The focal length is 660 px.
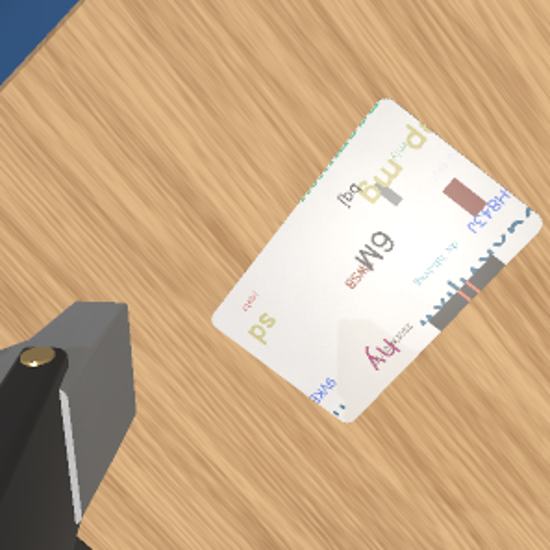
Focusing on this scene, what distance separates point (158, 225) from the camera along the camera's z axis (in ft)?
0.64

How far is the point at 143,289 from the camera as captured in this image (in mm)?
205

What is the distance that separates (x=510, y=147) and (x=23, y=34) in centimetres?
86.1

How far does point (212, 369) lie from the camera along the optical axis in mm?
210

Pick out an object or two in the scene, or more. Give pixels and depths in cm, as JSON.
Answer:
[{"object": "card", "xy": [375, 262], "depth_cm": 18.2}]

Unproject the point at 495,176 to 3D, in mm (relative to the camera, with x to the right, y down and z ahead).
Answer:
(57, -25, 166)

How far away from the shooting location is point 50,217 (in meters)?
0.20

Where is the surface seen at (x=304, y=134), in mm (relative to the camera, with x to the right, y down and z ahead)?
(8, -38, 174)

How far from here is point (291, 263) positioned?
7.41 inches

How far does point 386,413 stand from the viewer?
0.20 metres

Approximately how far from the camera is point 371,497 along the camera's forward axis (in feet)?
0.70

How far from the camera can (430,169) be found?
168 millimetres
